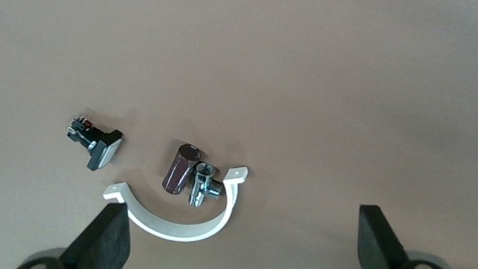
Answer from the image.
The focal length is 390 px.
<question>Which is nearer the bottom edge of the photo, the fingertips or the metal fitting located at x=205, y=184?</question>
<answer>The fingertips.</answer>
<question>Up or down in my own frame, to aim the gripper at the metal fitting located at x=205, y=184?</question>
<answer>Down.</answer>
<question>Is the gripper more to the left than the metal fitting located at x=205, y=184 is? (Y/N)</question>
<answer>N.</answer>
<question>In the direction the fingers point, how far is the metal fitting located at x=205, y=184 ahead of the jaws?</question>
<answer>About 31.8 centimetres.</answer>
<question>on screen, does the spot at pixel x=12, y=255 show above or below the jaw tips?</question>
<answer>Below.</answer>
